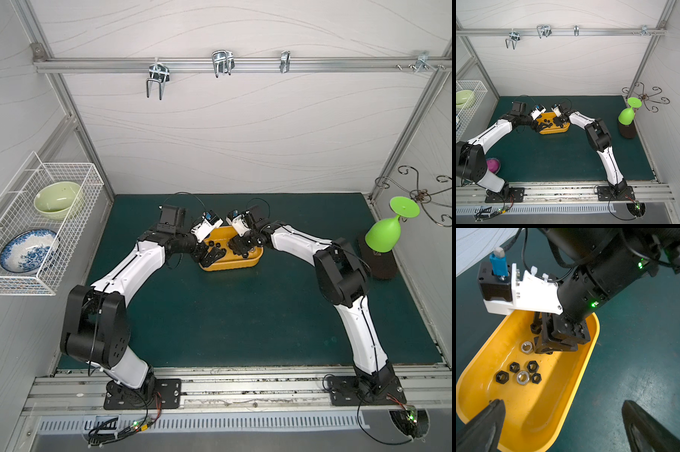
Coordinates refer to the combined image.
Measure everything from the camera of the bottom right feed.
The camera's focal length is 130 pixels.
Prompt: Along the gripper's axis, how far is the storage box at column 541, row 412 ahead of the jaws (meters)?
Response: 0.082 m

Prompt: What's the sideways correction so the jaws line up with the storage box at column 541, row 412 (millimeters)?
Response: 40 mm to the left

